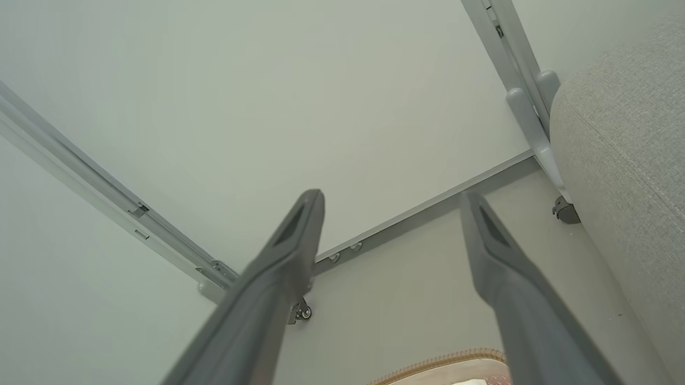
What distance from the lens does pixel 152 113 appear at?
0.836 meters

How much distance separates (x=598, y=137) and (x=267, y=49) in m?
0.619

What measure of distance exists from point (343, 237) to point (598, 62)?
0.741 metres

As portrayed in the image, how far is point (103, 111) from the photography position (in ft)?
2.787

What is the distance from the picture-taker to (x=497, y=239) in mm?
87

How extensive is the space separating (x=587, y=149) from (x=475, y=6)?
407mm

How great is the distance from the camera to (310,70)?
72.4 cm

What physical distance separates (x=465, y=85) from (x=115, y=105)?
2.636 ft

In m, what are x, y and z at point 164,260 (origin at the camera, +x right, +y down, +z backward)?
(-0.457, 0.173, -0.941)

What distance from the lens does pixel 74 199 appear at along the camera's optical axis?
83.5 centimetres

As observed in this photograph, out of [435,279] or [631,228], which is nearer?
[631,228]

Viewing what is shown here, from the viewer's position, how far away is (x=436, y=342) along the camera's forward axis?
667mm

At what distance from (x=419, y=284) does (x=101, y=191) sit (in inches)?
33.40

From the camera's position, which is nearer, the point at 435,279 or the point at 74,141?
the point at 435,279

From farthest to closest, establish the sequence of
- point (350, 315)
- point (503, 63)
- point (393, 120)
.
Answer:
point (350, 315) → point (393, 120) → point (503, 63)

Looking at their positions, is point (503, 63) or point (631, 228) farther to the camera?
point (503, 63)

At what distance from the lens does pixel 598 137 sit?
1.063ft

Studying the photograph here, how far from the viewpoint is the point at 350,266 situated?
103.5 cm

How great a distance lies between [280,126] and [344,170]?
0.186 metres

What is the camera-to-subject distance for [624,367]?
431 millimetres

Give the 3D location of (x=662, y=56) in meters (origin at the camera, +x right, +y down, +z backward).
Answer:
(0.323, -0.138, -0.298)

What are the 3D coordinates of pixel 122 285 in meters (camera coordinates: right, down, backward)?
(-0.500, 0.211, -0.841)

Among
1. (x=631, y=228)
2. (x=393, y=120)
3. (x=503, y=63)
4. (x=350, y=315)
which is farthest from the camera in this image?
(x=350, y=315)
